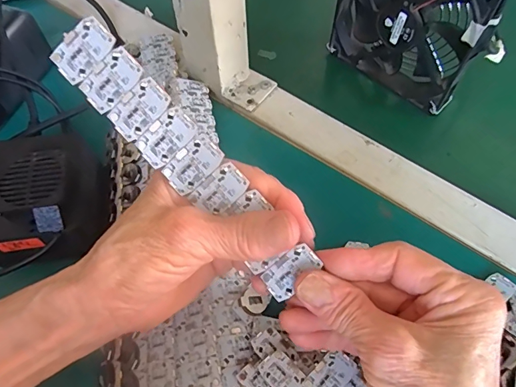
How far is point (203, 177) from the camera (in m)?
0.194
